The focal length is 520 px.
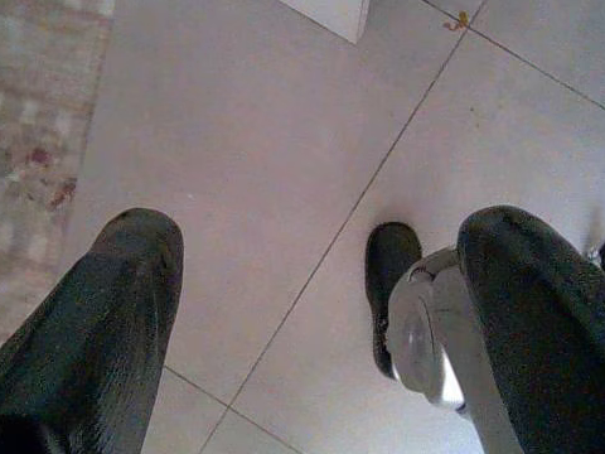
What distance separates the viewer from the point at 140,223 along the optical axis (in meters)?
0.093

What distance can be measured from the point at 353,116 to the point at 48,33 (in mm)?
406

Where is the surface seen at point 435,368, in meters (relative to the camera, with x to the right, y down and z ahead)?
(0.078, 0.083, 0.305)

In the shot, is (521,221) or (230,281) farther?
(230,281)

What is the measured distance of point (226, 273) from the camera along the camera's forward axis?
655 mm

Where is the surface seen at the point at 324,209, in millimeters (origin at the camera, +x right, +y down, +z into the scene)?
(27, -21, 638)

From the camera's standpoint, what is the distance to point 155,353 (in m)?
0.083

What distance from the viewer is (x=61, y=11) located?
64.1cm

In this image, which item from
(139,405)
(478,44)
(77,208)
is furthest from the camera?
(77,208)

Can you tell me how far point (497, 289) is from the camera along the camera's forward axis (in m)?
0.091

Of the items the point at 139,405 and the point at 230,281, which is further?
the point at 230,281

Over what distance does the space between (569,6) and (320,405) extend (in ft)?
1.853

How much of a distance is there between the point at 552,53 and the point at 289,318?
448 mm

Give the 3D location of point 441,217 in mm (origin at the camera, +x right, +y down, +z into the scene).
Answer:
(168, -12, 629)

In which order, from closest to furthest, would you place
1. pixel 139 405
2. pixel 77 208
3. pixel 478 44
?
pixel 139 405, pixel 478 44, pixel 77 208

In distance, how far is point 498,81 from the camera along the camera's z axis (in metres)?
0.610

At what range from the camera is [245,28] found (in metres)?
0.624

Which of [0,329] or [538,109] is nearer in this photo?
[538,109]

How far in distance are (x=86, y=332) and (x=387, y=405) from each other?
2.107 feet

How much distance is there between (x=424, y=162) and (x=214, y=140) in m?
0.259

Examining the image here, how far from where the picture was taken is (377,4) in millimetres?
607

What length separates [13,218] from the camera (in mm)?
672

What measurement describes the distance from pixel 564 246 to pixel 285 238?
1.864 feet
